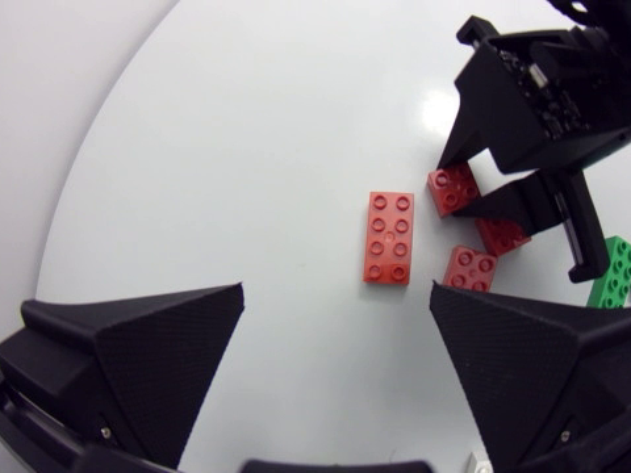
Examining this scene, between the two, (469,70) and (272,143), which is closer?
(469,70)

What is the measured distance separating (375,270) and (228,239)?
0.129m

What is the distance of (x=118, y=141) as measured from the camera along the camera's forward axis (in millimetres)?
320

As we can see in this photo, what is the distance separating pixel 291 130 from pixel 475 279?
19.2 centimetres

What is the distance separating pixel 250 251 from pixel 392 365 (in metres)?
0.144

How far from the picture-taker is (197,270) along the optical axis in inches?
10.01

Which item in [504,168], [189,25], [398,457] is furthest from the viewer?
[189,25]

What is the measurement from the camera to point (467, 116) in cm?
14.6

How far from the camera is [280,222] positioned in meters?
0.240

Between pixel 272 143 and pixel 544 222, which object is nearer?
pixel 544 222

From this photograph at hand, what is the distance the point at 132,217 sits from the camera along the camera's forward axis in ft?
0.945

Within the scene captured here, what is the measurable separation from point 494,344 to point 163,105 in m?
0.383

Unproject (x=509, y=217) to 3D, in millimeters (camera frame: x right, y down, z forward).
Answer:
(106, -9, 139)

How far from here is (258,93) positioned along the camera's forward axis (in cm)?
26.8

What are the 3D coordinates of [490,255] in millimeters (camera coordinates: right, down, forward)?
(120, 15, 181)

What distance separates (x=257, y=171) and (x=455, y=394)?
0.245 metres

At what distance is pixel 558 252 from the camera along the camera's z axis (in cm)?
17.7

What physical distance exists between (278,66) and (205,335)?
0.274 meters

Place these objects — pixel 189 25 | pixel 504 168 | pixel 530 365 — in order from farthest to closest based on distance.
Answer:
pixel 189 25
pixel 504 168
pixel 530 365

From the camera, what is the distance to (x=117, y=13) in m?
0.288

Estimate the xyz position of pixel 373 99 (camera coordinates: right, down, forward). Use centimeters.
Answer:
(5.0, -11.9, 23.6)

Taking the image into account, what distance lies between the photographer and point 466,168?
0.189 m

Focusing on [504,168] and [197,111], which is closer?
[504,168]
